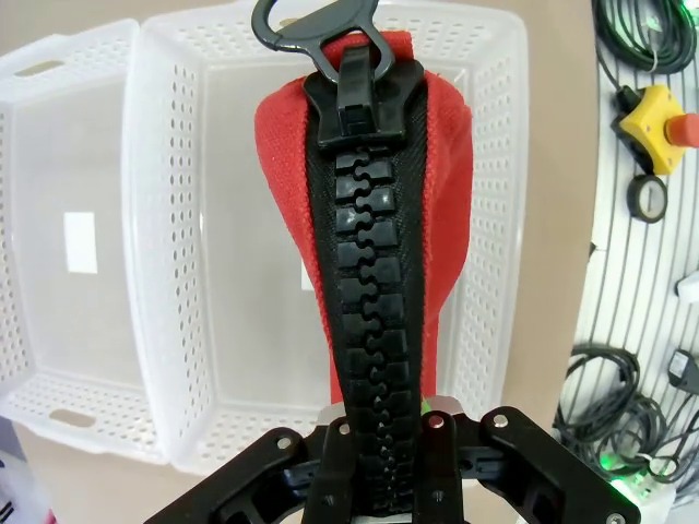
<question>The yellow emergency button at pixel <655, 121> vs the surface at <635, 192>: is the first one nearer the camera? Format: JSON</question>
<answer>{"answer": true}</answer>
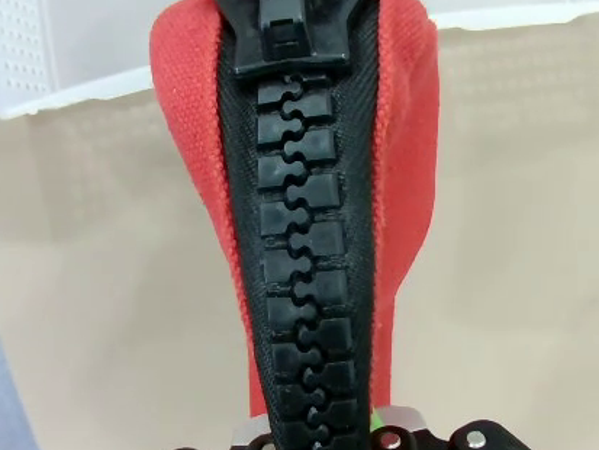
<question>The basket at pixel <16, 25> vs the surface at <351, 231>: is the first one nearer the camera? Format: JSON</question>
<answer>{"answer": false}</answer>
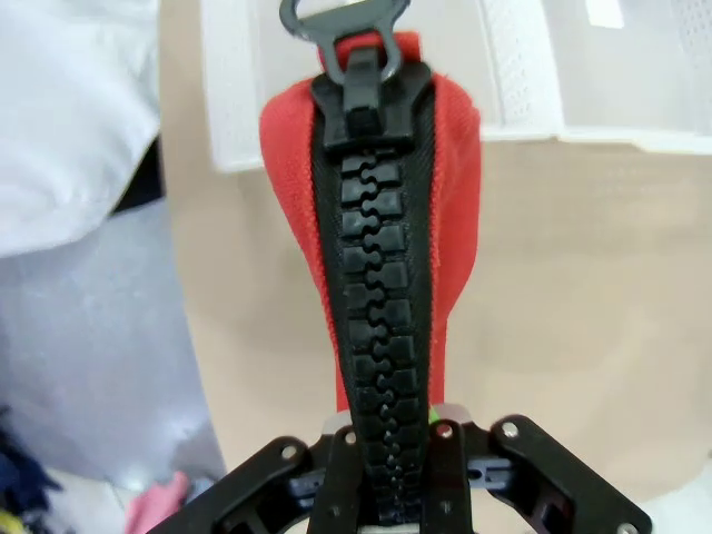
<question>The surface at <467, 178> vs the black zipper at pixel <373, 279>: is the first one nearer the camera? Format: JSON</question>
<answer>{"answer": false}</answer>
